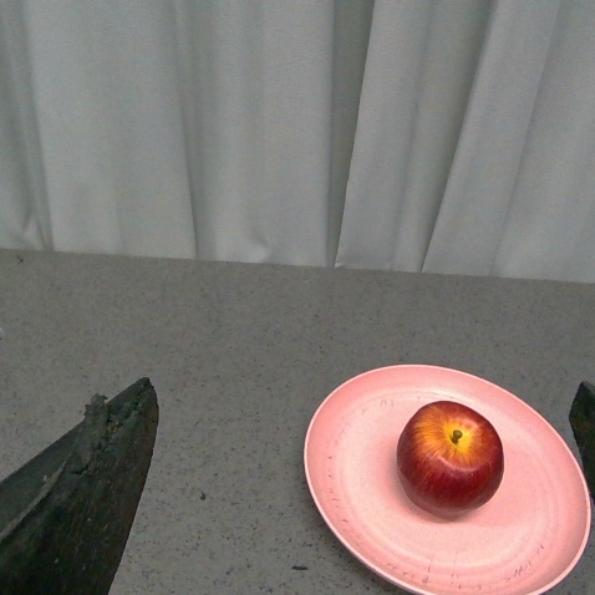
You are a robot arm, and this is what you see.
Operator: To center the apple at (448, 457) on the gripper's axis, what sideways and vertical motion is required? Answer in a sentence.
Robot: Lining up the fingers on the apple at (448, 457) means moving them 85 mm to the right and 199 mm down.
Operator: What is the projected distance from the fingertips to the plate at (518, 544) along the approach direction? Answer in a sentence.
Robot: The axial distance from the jaws to the plate at (518, 544) is 150 mm.
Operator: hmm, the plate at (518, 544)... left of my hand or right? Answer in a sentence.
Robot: To reach the plate at (518, 544), the hand has to go right.
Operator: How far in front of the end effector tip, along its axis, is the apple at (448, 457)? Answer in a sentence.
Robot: Along the gripper's pointing direction, the apple at (448, 457) lies ahead of the fingertips by 169 mm.
